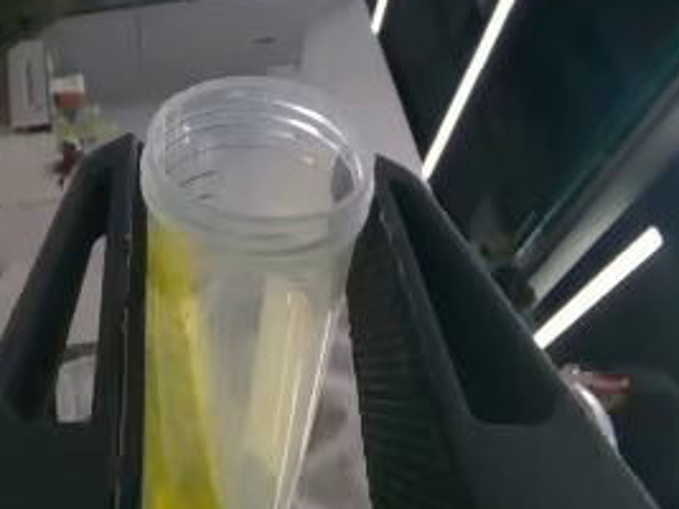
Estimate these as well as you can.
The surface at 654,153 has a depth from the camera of 12.9 feet.
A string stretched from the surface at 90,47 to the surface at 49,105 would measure 1.3 feet.
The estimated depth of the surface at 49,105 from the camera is 10.0 feet.
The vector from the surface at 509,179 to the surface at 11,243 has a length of 9.5 feet.
